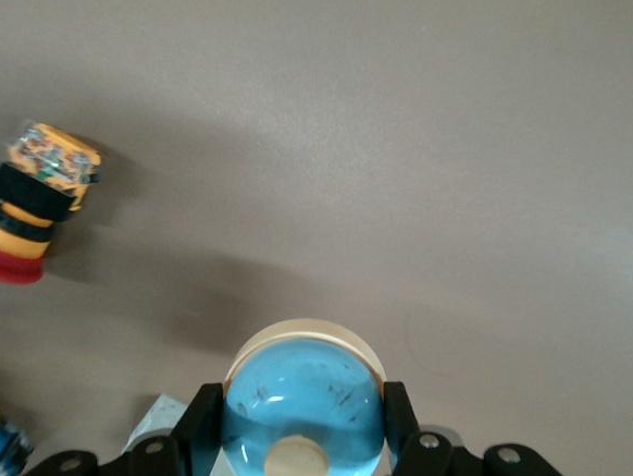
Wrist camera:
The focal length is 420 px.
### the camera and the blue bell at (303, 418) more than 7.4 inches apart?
no

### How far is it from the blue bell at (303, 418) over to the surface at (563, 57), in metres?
about 0.278 metres

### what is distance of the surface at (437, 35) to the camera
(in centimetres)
about 25.1 centimetres

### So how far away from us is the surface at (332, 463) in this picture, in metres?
about 0.126 metres

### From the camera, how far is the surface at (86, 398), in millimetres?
about 257 millimetres

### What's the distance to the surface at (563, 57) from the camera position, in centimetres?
about 26.9 centimetres

